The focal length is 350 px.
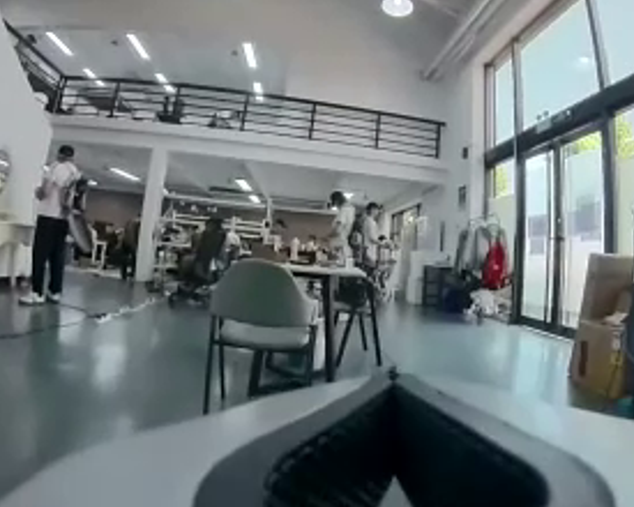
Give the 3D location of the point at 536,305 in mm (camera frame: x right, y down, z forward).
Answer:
(2760, 745, 3906)

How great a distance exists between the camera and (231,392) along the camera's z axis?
1956mm

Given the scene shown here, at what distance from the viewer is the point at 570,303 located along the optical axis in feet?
10.87

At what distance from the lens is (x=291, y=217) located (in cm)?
773.1

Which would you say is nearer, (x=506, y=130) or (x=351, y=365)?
(x=351, y=365)

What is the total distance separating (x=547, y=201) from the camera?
3737 mm

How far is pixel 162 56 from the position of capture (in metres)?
7.20

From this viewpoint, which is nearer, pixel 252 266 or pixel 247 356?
pixel 252 266

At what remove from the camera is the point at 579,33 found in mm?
2998

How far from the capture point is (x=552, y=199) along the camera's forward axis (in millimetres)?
3593

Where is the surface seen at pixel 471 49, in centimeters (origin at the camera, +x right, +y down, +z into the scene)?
(268.3, -367.4, 515.1)

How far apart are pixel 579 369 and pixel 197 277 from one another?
4.23 meters

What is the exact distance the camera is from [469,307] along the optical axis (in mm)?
4914

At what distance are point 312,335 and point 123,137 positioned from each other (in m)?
5.97

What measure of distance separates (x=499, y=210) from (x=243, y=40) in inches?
228.32

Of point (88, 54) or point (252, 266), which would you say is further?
point (88, 54)

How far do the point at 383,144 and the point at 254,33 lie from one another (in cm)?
346.4

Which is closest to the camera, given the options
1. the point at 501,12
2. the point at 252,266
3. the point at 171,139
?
the point at 252,266

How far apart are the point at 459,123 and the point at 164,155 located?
5.39 m

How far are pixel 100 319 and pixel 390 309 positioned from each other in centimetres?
388.5

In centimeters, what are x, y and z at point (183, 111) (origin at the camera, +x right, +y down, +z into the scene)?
(-271.2, -270.3, 648.4)

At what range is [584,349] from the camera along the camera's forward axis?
197.1cm

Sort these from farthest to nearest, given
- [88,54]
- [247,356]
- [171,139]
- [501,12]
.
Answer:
[88,54]
[171,139]
[501,12]
[247,356]
